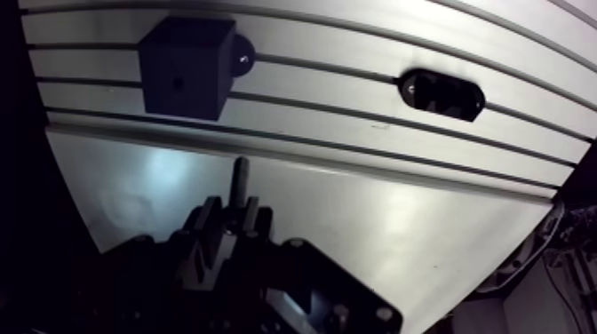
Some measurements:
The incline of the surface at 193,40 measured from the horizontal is 85 deg.
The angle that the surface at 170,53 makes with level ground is 2 deg.
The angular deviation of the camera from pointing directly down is 40 deg.
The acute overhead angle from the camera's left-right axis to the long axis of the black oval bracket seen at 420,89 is 3 deg.
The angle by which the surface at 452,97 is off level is 65 deg.
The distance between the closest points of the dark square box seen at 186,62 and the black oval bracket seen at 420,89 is 16.3 centimetres.
